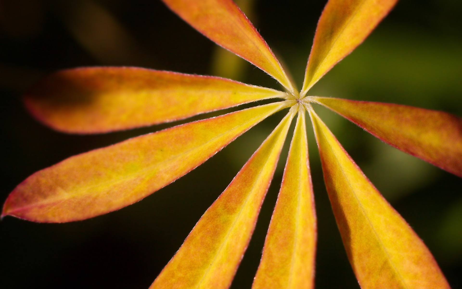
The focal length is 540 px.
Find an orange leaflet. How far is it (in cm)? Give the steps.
Position in the image: (127, 167)
Endpoints: (2, 214), (291, 103)
Apparent span = √((291 - 2)² + (214 - 103)²) = 310 px
True span ≈ 4.1 cm
Distance from the camera = focal length × true span / apparent span = 540 × 4.1 / 310 = 7.1 cm
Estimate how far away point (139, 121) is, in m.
0.068
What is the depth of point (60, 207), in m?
0.071
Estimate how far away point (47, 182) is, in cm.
7.0
